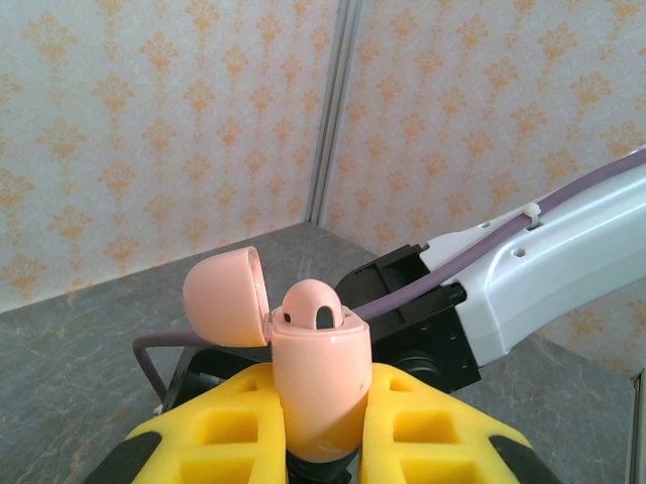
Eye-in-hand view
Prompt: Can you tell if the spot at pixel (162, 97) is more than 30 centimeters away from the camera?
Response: Yes

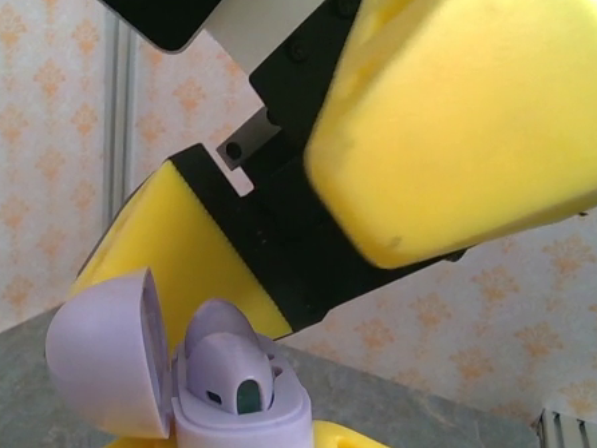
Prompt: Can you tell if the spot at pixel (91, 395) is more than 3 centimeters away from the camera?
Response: Yes

